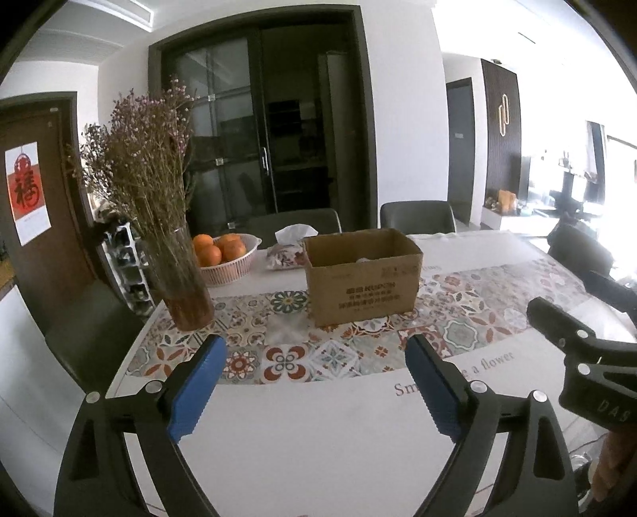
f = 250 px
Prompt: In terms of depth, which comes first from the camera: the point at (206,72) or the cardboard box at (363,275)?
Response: cardboard box at (363,275)

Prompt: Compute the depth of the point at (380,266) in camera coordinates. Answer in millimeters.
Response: 456

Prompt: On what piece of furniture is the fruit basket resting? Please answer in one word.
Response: Table

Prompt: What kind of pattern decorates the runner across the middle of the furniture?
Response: The runner has a patchwork of ornate tile-like squares with floral and geometric motifs.

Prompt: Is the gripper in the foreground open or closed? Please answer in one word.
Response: Open

